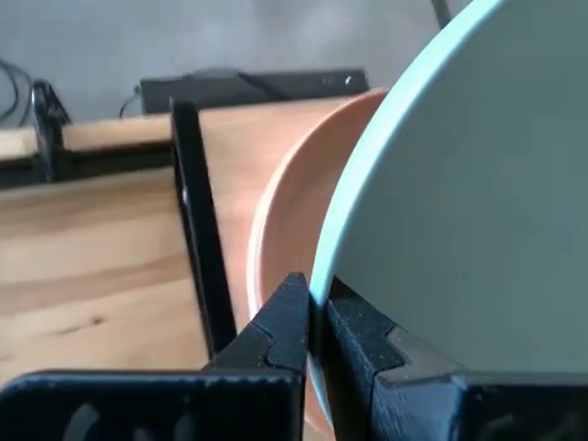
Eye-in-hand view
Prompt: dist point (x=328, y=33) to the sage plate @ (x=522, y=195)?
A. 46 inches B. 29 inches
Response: A

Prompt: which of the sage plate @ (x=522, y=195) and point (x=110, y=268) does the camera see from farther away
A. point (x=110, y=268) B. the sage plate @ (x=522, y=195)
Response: A

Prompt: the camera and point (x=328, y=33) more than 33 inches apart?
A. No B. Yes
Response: B

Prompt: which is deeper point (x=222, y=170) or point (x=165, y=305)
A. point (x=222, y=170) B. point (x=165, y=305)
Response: B

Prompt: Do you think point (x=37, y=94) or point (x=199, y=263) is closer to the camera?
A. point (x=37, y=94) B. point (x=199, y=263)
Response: B

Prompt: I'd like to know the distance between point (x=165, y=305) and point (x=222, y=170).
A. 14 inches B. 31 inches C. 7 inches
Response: C

